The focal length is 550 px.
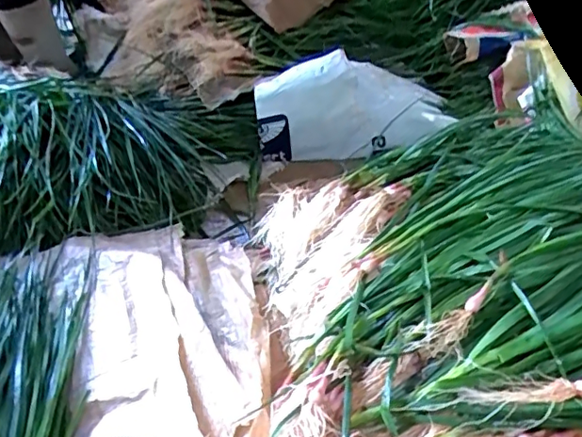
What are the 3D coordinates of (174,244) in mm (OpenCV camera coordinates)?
(-200, 44, 946)

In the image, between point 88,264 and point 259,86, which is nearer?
point 88,264

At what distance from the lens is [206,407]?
0.62 meters

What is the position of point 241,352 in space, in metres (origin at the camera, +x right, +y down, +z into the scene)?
(-0.058, 0.156, 0.643)

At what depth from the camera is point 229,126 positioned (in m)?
1.24

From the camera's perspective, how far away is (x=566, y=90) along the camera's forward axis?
1090 mm

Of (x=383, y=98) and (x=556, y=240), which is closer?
(x=556, y=240)

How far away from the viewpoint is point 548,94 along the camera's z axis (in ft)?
4.07

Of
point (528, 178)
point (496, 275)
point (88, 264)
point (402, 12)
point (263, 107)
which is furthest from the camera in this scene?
point (402, 12)

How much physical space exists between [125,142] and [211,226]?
24.1 centimetres

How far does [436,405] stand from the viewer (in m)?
0.49

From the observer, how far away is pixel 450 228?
0.64 metres

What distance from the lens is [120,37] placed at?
1562 millimetres

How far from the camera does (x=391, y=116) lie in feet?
4.17

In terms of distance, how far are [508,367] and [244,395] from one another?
0.27 metres

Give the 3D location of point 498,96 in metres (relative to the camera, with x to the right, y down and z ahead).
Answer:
(0.492, -0.289, 1.306)

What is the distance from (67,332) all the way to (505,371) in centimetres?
60.0

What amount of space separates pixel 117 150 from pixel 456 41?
0.94m

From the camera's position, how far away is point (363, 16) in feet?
5.39

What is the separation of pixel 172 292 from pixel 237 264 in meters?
0.14

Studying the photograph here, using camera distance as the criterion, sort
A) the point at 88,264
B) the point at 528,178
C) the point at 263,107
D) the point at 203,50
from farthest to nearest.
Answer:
1. the point at 203,50
2. the point at 263,107
3. the point at 88,264
4. the point at 528,178

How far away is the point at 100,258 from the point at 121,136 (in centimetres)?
31.9

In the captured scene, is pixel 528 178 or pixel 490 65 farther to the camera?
pixel 490 65
